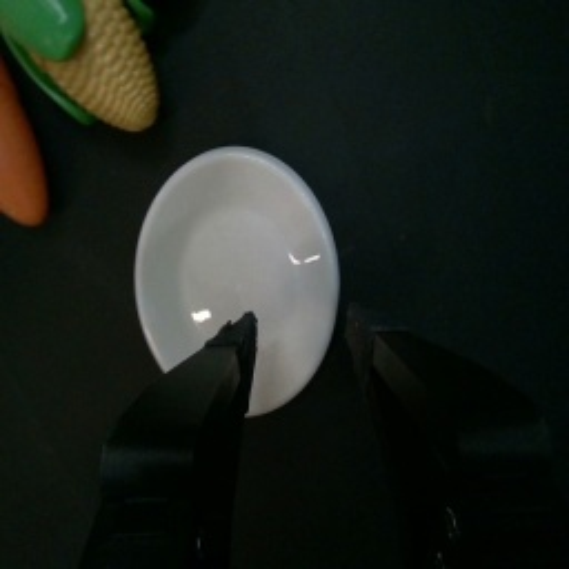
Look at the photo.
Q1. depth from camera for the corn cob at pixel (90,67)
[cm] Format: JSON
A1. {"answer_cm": 13.1}

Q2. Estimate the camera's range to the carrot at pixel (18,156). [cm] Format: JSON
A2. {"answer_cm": 15.5}

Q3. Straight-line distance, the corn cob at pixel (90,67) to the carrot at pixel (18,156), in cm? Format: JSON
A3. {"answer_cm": 5.5}

